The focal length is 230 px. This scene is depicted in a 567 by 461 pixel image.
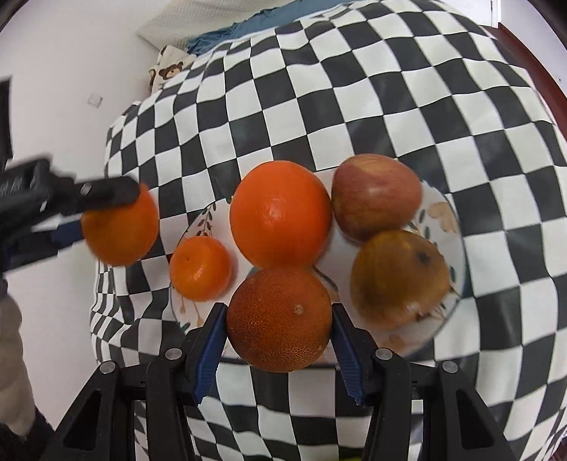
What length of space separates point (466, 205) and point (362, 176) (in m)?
0.099

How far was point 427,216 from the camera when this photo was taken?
16.1 cm

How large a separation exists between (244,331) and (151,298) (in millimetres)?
239

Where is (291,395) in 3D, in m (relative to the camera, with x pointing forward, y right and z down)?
(0.161, 0.007, 0.137)

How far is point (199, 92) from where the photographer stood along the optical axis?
253 millimetres

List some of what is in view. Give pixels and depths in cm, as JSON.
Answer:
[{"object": "brown pear-like fruit", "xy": [400, 278], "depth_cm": 11.2}, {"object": "large orange", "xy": [281, 214], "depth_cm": 15.5}, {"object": "small orange", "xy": [200, 268], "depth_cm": 19.8}, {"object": "red apple", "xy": [376, 195], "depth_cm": 13.9}]

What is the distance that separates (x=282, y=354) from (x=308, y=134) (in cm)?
19.4

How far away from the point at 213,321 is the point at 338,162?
16.8 cm

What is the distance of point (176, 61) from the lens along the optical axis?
1045 mm

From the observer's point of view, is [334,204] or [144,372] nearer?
[144,372]

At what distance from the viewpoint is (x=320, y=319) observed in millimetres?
98

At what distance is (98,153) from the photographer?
87.2 centimetres

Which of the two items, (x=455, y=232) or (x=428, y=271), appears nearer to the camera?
(x=428, y=271)

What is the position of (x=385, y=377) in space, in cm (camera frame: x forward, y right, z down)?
(5.9, 3.3, 4.6)

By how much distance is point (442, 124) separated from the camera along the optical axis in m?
0.160

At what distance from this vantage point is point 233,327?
99mm

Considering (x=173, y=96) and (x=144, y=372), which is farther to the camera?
(x=173, y=96)

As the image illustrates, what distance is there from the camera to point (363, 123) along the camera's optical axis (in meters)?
0.195
